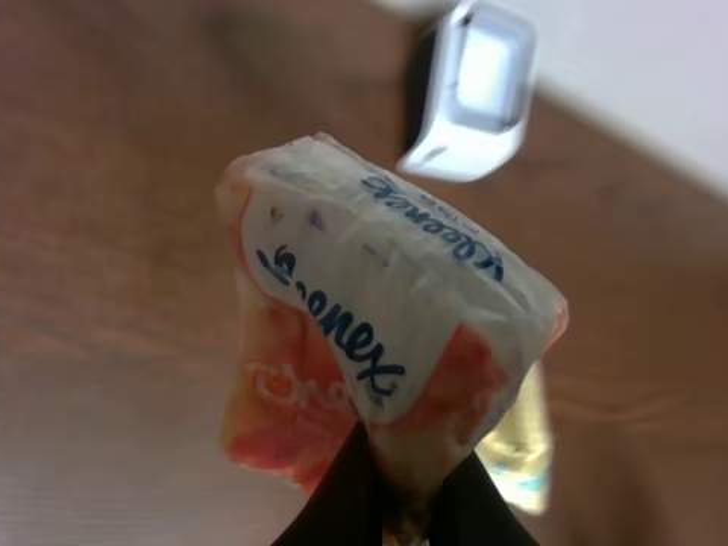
Find the depth of the surface at <593, 431>.
1: 0.531 metres 2: 0.799 metres
=> 1
I'm trying to figure out if the surface at <208, 372> or the surface at <698, 402> is closer to the camera. Which?
1: the surface at <698, 402> 2: the surface at <208, 372>
=> 2
What's the camera depth reading for the surface at <123, 40>?
1: 0.741 metres 2: 0.352 metres
=> 2
what is distance of the surface at <28, 32> to the camera
1: 0.207 metres 2: 0.327 metres
=> 2
Between the surface at <155, 525> and the surface at <457, 187>, which is at greater depth?
1: the surface at <457, 187> 2: the surface at <155, 525>
=> 1
I want to know how far the surface at <593, 431> is from the surface at <28, 32>.
1: 0.910 metres 2: 2.027 metres 3: 1.358 metres 4: 0.610 metres
=> 4
